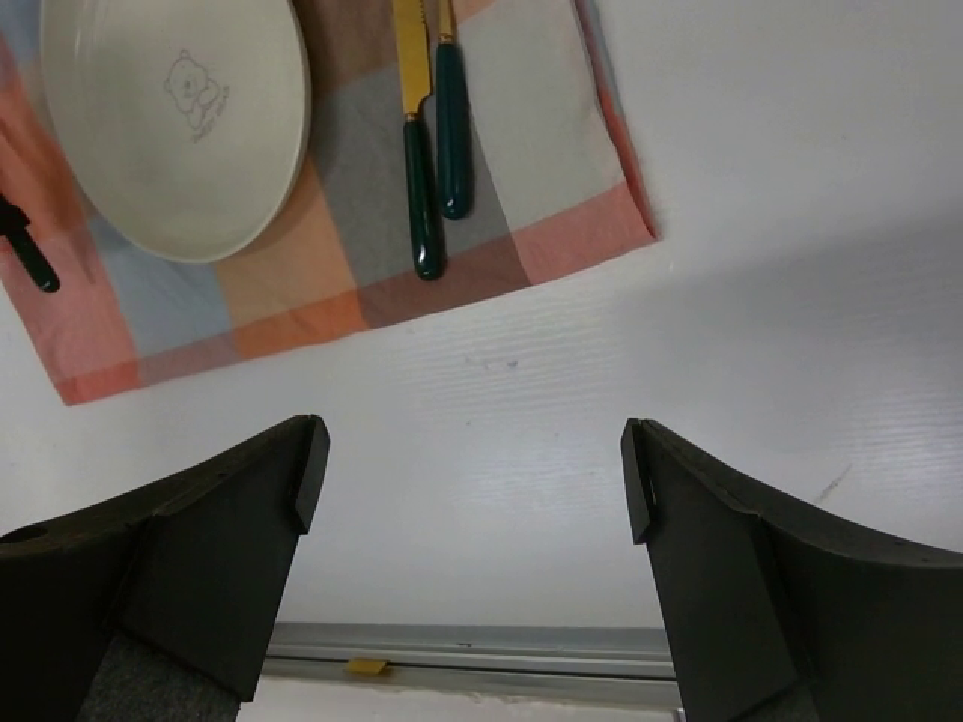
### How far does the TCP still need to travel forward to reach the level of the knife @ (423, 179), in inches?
Approximately 7.3 inches.

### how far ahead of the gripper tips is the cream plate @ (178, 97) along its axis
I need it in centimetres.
Approximately 26.6 centimetres.

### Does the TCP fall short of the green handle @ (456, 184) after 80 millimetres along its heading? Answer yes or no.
Yes.

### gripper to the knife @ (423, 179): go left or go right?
Left.

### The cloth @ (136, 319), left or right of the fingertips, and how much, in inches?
Left 10.0 inches.

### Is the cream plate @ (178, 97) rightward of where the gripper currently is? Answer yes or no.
No.

